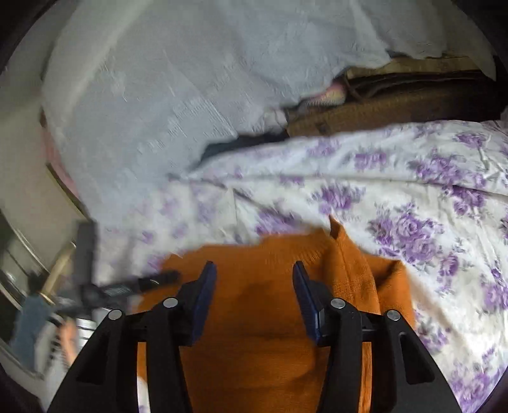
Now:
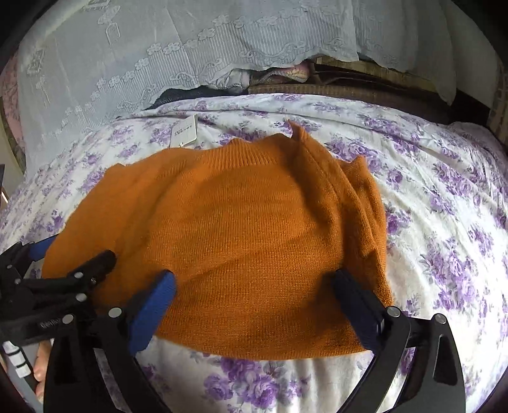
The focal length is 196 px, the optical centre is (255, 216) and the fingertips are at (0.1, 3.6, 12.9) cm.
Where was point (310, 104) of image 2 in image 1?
[349, 159]
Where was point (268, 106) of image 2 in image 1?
[303, 170]
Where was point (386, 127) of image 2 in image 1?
[444, 177]
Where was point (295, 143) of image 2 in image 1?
[330, 242]
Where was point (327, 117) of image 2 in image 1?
[370, 176]
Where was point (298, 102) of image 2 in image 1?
[336, 156]
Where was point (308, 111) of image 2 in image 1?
[347, 171]
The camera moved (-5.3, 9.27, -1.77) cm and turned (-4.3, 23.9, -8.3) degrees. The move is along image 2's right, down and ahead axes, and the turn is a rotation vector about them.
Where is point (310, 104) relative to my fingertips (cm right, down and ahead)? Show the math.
In image 1: (349, 159)
Lens distortion: too large to triangulate
Depth ≈ 25.2 cm
Right of the camera ≈ 8.2 cm
Down from the camera ≈ -16.7 cm
Offset = (right, down, depth) − fingertips = (8.2, -16.7, 25.2) − (0.1, 3.6, 12.9) = (8.1, -20.3, 12.3) cm
Between the fingers? no
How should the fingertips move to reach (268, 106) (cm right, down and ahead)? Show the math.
In image 1: (303, 170)
Lens distortion: too large to triangulate
Depth ≈ 26.6 cm
Right of the camera ≈ 2.1 cm
Down from the camera ≈ -16.8 cm
Offset = (right, down, depth) − fingertips = (2.1, -16.8, 26.6) − (0.1, 3.6, 12.9) = (2.0, -20.4, 13.7) cm
Between the fingers? no
